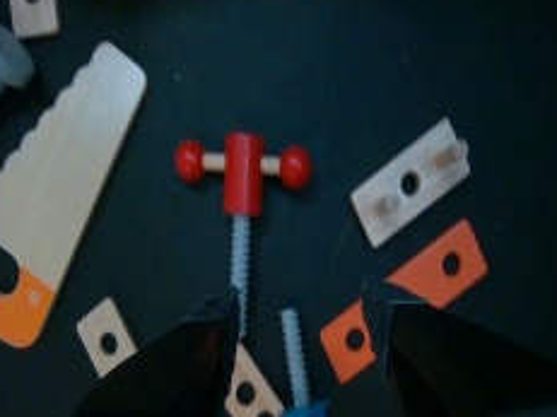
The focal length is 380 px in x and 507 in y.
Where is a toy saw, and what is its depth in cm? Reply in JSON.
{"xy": [59, 165], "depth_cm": 24.4}
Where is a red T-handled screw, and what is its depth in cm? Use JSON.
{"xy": [239, 169], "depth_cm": 22.7}
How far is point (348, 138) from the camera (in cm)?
24.4
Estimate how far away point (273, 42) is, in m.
0.245
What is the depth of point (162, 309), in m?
0.252
